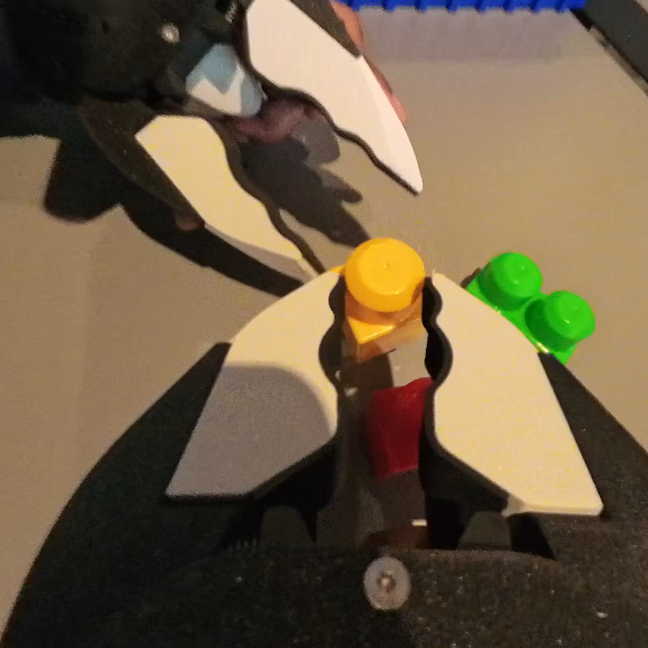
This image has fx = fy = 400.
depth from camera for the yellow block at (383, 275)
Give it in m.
0.127 m
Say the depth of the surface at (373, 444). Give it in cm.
17.1 cm
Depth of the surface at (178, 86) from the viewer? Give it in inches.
6.3 in
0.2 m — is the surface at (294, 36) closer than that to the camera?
yes
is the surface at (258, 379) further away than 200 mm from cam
no
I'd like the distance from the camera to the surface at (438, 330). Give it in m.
0.098 m
